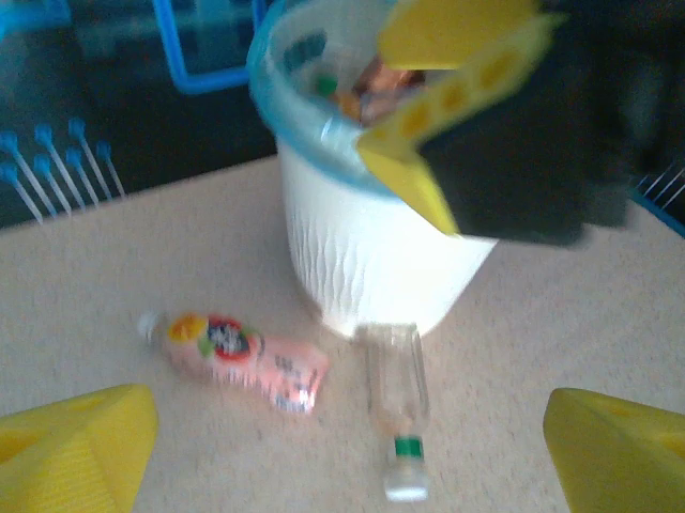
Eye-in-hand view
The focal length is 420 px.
camera to the bin at (364, 258) distance pls
A) 353 millimetres B) 178 millimetres C) 700 millimetres
A
For the spot at (49, 149) and the pink bottle at (241, 358), whose distance to the camera is larger?
A) the spot at (49, 149) B) the pink bottle at (241, 358)
A
The spot at (446, 285) is further than the spot at (577, 100) by how much?
A) 631 millimetres B) 334 millimetres
B
Give me the range from the camera to the spot at (553, 289).
A) 1295 millimetres B) 576 millimetres C) 864 millimetres D) 1943 millimetres
B
